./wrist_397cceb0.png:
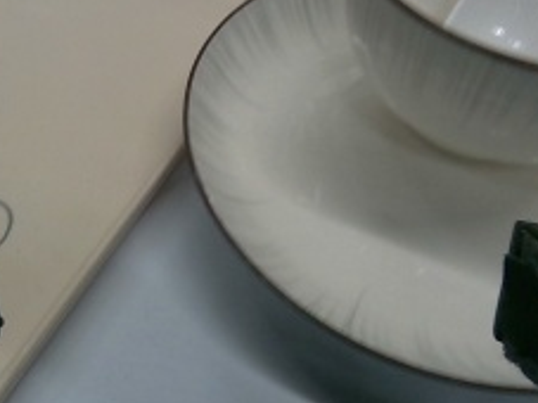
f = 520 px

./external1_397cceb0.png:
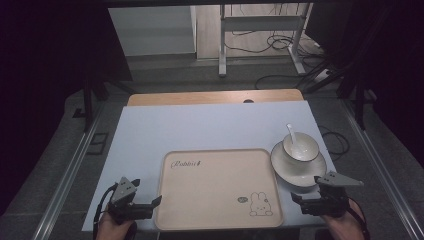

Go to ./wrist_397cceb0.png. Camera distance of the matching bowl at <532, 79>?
5.2 inches or so.
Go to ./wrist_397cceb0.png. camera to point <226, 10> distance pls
The depth is 9.8 inches.
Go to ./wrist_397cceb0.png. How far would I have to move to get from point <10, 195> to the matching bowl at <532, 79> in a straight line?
Roughly 6.7 inches in a straight line.
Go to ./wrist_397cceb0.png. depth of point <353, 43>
Depth: 6.9 inches.
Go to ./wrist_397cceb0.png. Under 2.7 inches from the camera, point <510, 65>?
No.
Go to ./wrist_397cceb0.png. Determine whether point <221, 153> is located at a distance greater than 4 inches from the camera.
Yes.
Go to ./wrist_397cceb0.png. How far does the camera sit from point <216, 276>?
Maybe 6.9 inches.
